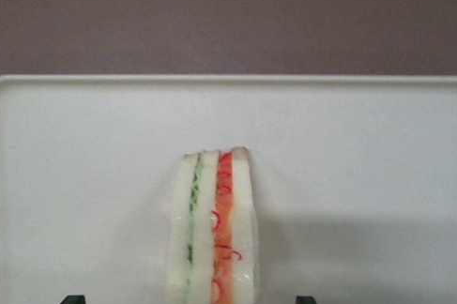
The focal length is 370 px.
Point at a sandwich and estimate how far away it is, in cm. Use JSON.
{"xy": [211, 257], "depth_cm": 18.8}
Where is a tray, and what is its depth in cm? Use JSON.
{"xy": [370, 181], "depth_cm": 25.5}
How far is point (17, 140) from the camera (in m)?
0.272
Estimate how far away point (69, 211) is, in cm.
27.4
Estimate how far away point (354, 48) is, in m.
0.248
